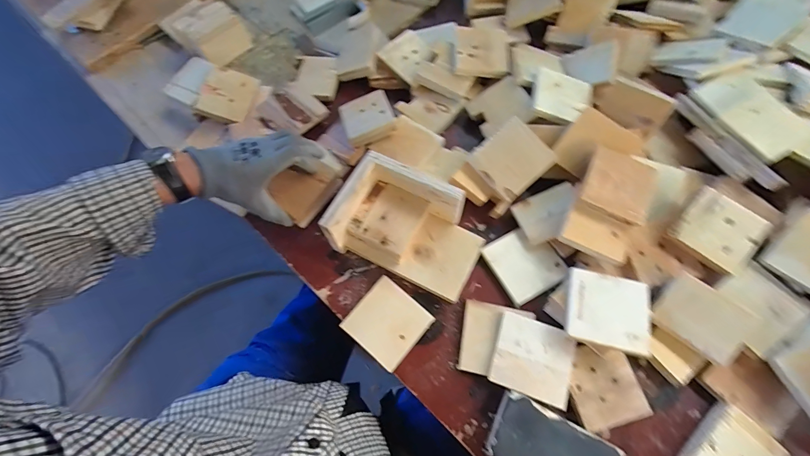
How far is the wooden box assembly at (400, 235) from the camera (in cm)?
49.1
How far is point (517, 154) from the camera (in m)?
0.516
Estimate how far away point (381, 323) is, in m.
0.477
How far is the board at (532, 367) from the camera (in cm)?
44.9
